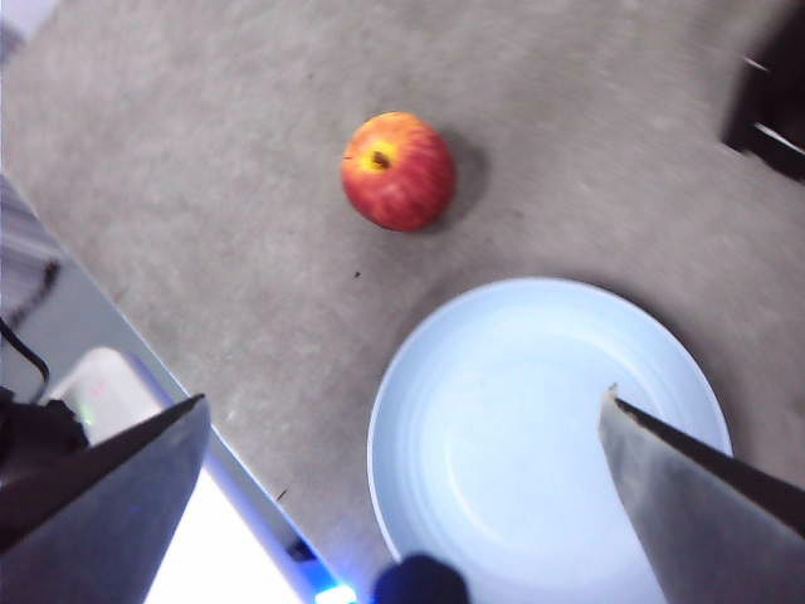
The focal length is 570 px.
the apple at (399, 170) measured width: 7 centimeters
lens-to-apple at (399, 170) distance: 34 centimeters
